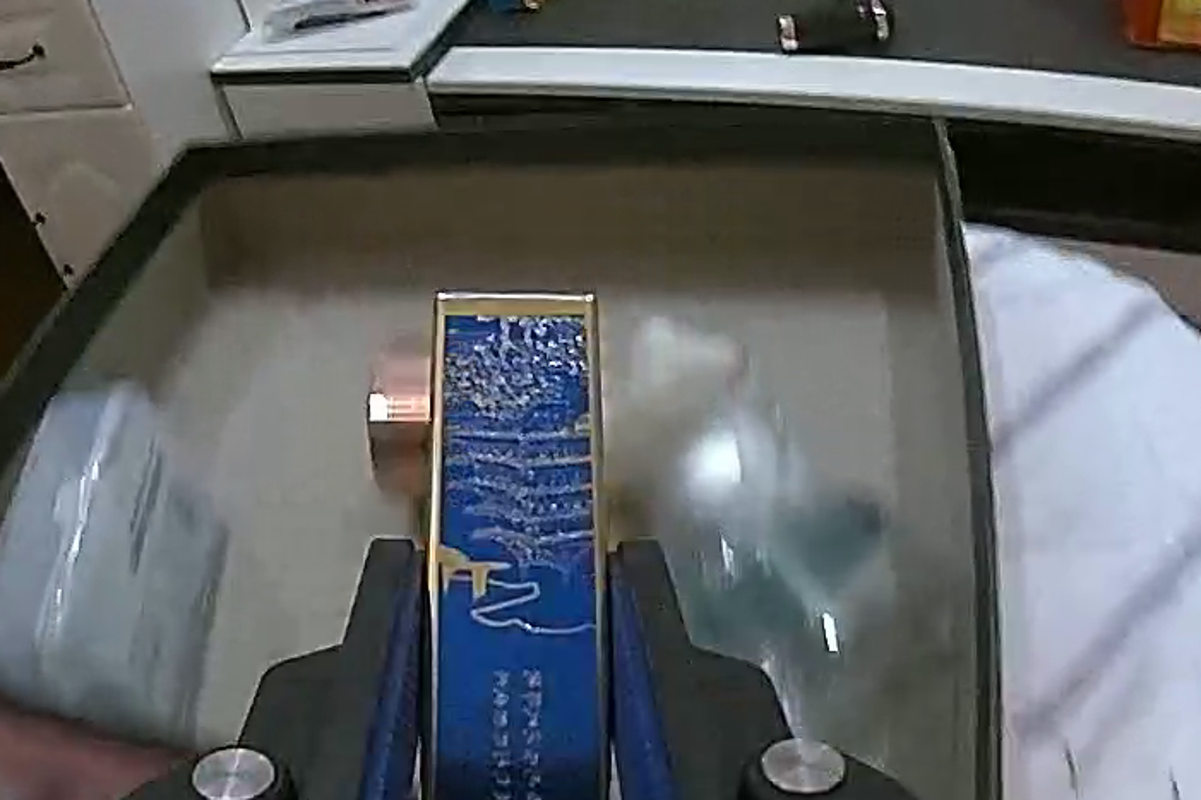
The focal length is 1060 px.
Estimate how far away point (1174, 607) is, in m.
0.224
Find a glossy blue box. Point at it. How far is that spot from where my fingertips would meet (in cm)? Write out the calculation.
Where the fingertips would meet: pixel (515, 604), depth ≈ 12.9 cm
Glossy blue box: pixel (513, 655), depth ≈ 10.2 cm
Forward = object depth - fingertip depth = 10.2 - 12.9 = -2.7 cm
Right of the fingertips ≈ 0.0 cm
Down from the fingertips ≈ -0.2 cm
Straight-line distance = sqrt(forward^2 + right^2 + down^2) = sqrt((-2.7)^2 + 0.0^2 + (-0.2)^2) = 2.7 cm
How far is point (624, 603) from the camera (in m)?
0.105
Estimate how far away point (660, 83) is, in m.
1.091
